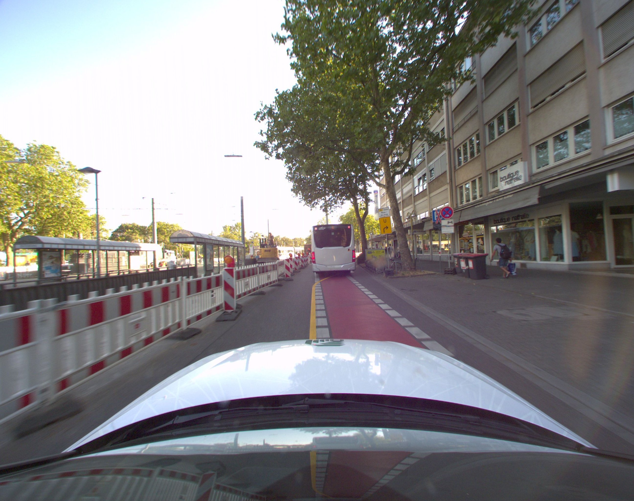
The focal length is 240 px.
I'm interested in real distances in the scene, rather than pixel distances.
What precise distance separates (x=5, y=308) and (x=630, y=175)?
16.3m

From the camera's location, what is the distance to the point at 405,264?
42.0 feet

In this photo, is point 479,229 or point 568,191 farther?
point 479,229

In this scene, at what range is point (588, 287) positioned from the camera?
6863 millimetres

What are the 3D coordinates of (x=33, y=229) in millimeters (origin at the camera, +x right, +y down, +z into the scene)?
(-45254, -3102, 37290)

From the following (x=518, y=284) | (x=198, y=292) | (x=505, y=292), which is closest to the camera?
(x=198, y=292)

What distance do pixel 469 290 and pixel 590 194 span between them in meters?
6.62

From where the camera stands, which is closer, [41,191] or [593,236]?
[593,236]

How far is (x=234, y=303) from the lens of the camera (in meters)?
5.87

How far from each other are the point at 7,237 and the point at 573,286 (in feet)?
172

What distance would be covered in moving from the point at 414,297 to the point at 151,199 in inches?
1202

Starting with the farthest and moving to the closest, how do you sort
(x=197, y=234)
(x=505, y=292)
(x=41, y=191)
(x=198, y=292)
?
(x=41, y=191)
(x=197, y=234)
(x=505, y=292)
(x=198, y=292)

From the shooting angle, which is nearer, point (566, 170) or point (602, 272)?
point (566, 170)

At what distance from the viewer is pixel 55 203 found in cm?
3185

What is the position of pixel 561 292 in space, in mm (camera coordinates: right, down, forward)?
(6555, 1176, 6473)

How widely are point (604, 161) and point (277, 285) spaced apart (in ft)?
37.4

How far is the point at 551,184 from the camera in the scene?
26.4 ft

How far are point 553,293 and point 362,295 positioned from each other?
5205mm

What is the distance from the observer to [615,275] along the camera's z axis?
26.9 feet

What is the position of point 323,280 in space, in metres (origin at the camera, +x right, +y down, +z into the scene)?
(0.09, 1.63, 12.30)

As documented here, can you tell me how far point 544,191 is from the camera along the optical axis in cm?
987

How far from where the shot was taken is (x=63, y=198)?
30014mm

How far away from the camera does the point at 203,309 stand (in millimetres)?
5271
